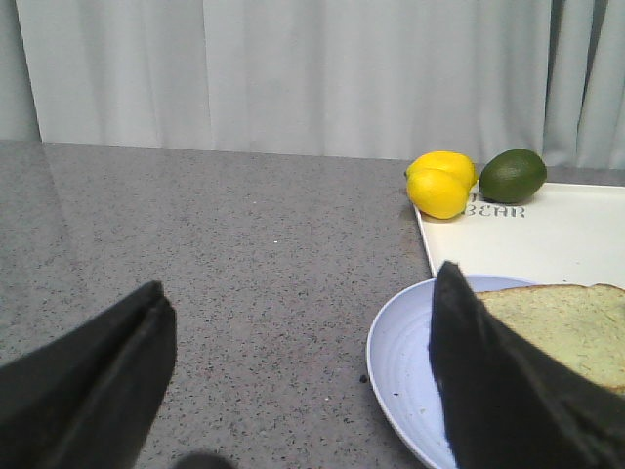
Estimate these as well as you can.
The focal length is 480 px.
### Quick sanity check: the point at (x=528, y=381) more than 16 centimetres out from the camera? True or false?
False.

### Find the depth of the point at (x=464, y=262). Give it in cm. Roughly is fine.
51 centimetres.

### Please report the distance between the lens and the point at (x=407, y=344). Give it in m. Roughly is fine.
0.39 metres.

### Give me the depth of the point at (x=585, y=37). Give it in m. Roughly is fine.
0.66 metres.

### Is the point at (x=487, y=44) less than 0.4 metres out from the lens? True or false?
False.

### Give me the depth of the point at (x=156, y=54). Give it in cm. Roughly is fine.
72 centimetres.

